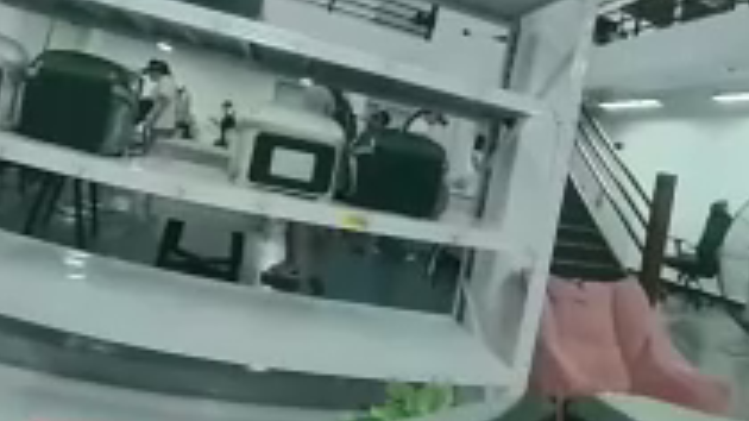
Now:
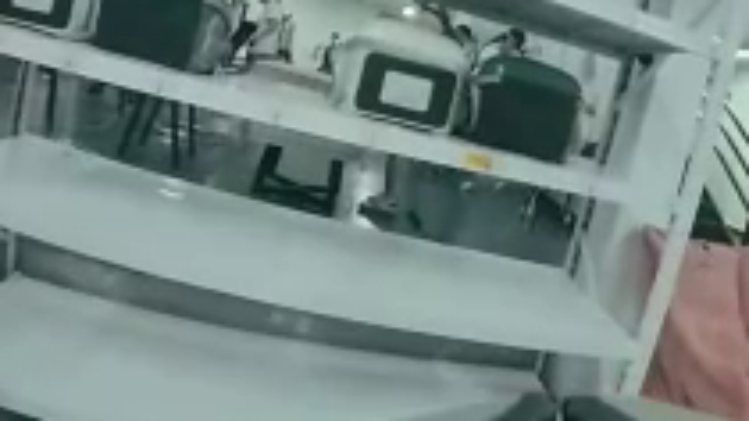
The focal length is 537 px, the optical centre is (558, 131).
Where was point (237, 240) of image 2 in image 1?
[154, 304]
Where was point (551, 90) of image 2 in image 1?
[418, 157]
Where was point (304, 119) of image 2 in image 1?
[204, 192]
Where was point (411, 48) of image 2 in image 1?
[296, 126]
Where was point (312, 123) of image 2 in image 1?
[211, 195]
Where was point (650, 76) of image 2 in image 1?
[514, 137]
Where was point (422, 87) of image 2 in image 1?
[306, 160]
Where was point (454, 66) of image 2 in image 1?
[334, 140]
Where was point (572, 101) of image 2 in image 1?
[438, 165]
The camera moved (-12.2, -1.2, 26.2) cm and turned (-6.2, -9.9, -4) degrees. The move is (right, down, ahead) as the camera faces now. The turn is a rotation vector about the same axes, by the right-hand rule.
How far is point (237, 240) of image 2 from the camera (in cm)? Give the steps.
Same point in image 1: (154, 304)
Lens distortion: too large to triangulate
Depth ≈ 126.1 cm
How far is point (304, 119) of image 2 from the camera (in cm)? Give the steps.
Same point in image 1: (204, 192)
Lens distortion: too large to triangulate
Depth ≈ 108.8 cm
